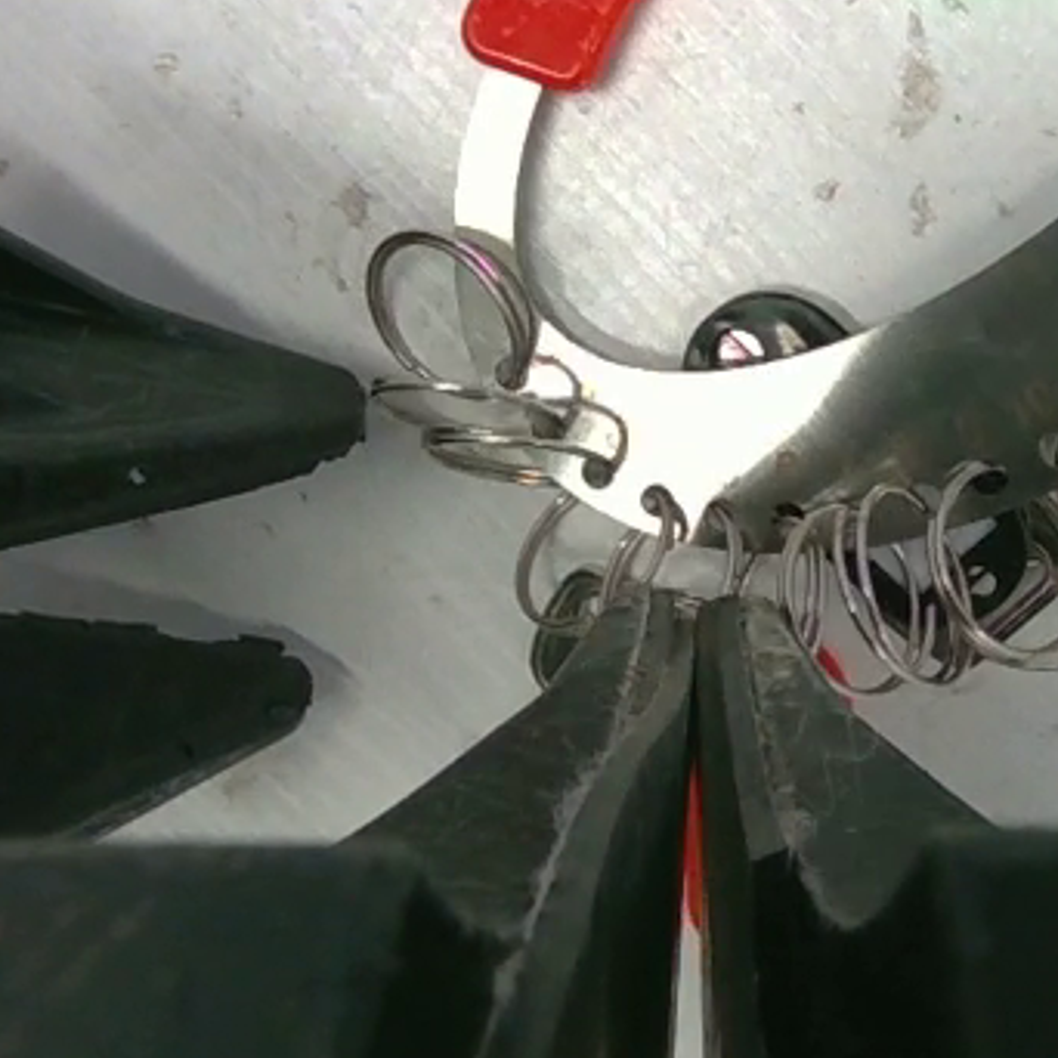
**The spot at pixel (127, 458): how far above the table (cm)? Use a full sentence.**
Measured up from the table, the spot at pixel (127, 458) is at 4.7cm.

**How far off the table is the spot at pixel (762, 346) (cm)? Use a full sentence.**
The spot at pixel (762, 346) is 0.0cm above the table.

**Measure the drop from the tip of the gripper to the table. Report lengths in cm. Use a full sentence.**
To bring its tips level with the table, the hand must descend 2.2cm.

